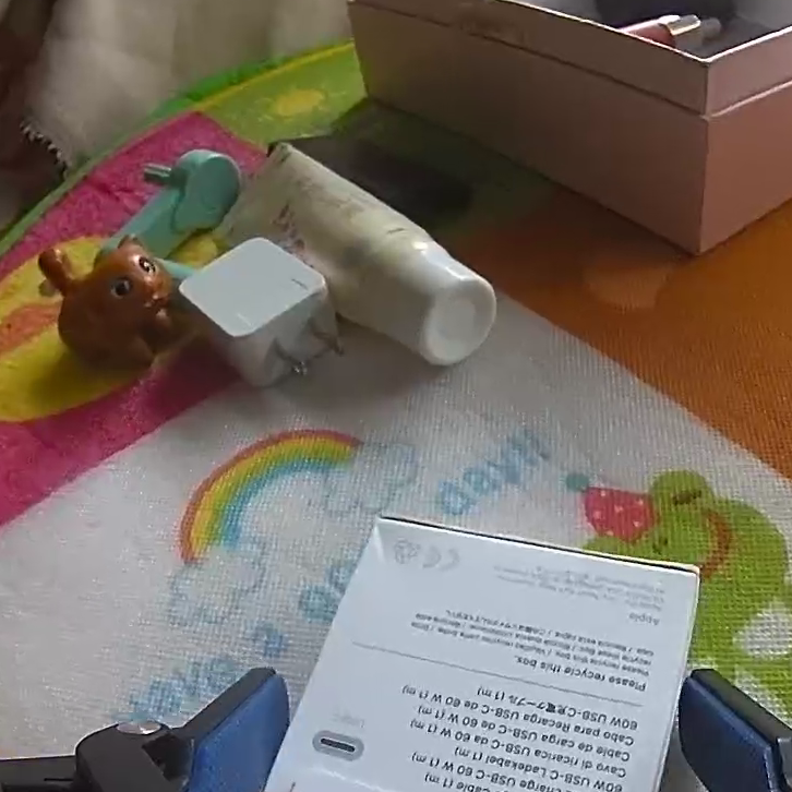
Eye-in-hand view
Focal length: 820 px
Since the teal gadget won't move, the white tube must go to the left in the image to meet it.
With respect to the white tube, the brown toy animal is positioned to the left in the frame.
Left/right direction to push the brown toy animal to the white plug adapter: right.
